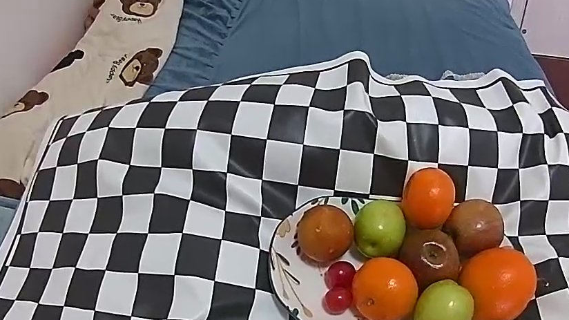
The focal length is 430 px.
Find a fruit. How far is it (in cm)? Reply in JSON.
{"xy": [385, 289], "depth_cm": 36.5}
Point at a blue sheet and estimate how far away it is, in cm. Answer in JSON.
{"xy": [247, 21], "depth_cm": 127.4}
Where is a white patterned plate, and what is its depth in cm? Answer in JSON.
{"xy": [297, 280], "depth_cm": 41.2}
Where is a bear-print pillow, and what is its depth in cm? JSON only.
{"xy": [128, 39], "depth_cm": 116.2}
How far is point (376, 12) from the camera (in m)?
1.254
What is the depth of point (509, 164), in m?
0.462
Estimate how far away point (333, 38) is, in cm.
117.5
